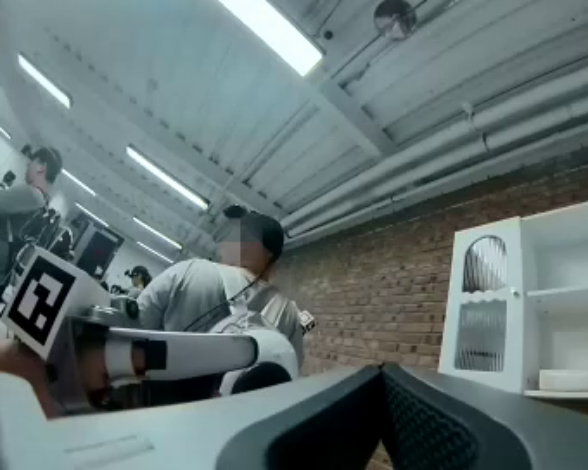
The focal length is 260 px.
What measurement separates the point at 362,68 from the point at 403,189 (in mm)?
871

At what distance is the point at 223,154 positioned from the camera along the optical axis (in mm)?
2889

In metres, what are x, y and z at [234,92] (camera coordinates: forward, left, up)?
(2.104, 0.540, 1.150)

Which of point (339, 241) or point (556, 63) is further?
point (339, 241)

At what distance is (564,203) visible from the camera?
31.13 inches

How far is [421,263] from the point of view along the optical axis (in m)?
1.459

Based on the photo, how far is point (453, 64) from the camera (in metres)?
1.167

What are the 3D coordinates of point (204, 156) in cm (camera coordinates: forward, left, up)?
(305.6, 103.6, 87.8)

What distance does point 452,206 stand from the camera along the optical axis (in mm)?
1466

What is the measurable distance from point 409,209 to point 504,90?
3.530 ft

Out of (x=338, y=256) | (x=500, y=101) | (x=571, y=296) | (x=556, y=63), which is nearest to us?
(x=571, y=296)

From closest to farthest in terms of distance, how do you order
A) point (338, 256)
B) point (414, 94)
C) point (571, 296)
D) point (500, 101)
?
point (571, 296) < point (500, 101) < point (414, 94) < point (338, 256)

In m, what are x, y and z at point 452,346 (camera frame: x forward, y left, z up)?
(0.740, -0.523, -0.397)

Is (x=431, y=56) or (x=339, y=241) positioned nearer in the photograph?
(x=431, y=56)

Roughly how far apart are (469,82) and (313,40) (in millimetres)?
938

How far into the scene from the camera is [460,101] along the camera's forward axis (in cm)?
131.8

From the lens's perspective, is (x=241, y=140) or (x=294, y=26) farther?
(x=241, y=140)

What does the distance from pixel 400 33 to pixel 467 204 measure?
1049mm

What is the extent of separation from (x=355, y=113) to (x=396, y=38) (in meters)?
0.772

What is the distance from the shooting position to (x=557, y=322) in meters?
0.604

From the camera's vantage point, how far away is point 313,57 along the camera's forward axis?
1229 mm

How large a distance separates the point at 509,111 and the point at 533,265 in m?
0.770

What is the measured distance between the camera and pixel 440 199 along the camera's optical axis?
1598 millimetres
